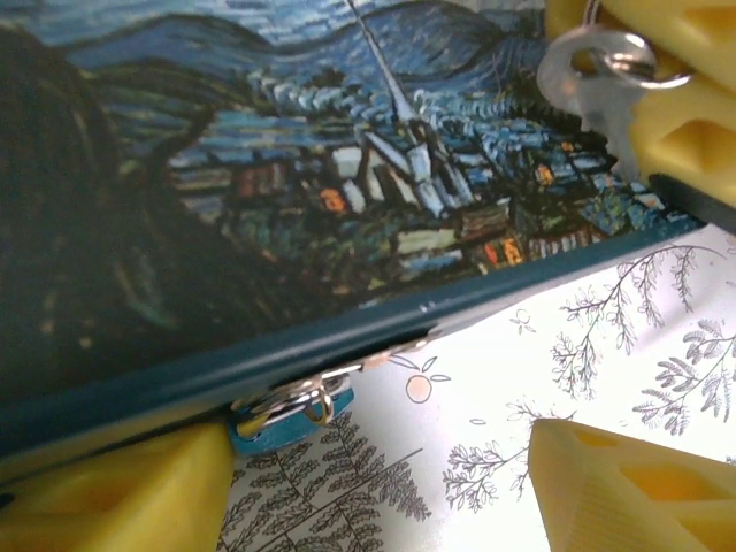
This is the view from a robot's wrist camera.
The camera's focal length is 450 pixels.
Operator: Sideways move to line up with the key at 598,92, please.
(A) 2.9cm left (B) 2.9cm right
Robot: B
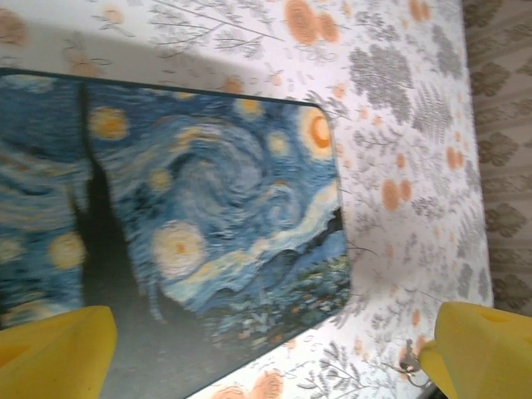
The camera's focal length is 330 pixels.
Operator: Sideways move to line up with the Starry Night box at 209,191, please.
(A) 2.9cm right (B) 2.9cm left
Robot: B
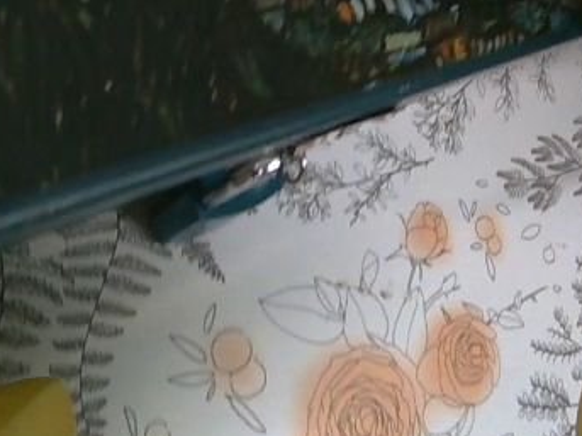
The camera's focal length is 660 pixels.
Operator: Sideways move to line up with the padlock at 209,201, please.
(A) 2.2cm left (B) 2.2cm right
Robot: A
